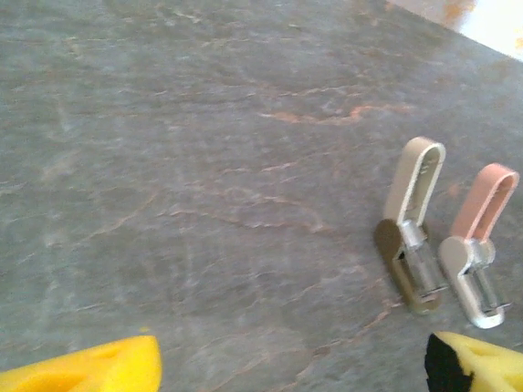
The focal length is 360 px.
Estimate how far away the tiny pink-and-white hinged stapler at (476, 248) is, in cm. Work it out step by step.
True size: about 10.5 cm
Endpoints: (471, 321), (482, 170)
Size in pixels = sqrt((482 - 471)^2 + (321 - 170)^2) = 151 px
Depth = focal length * true size / size in pixels = 360 * 10.5 / 151 = 25.0 cm
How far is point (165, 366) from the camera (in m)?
0.164
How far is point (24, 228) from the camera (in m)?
0.171
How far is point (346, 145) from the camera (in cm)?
29.9
